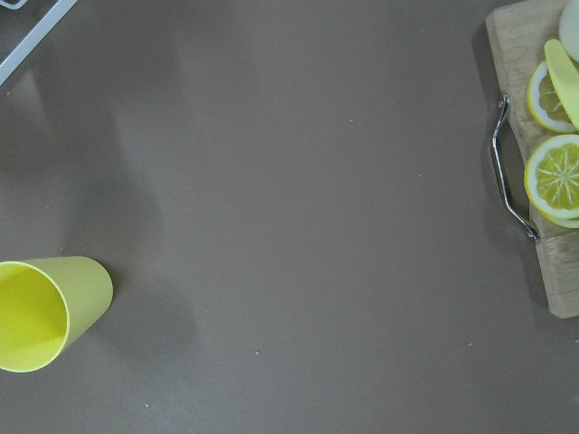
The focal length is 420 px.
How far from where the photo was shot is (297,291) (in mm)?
350

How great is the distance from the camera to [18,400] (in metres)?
0.375

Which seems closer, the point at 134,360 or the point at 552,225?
the point at 552,225

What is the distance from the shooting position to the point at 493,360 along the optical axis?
34.2cm

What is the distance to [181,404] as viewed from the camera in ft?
1.193

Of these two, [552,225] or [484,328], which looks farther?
[484,328]

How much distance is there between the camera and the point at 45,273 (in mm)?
279

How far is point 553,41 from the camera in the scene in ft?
0.982

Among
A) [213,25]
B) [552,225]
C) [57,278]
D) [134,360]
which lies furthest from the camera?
[134,360]

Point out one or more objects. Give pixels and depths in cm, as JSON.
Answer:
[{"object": "yellow cup", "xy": [41, 311], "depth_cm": 34.2}]

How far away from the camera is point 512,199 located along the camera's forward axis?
33.1 centimetres

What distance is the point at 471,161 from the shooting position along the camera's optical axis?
0.332 metres

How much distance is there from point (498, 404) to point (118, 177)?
1.203 feet

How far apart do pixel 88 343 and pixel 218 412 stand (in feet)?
0.422

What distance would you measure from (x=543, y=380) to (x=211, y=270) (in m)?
0.286

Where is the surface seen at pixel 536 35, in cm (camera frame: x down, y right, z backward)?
(-13.4, 18.0, -30.6)

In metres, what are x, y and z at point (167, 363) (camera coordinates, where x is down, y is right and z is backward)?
(0.124, -0.105, -0.362)

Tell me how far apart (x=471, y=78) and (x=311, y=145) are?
0.135 metres
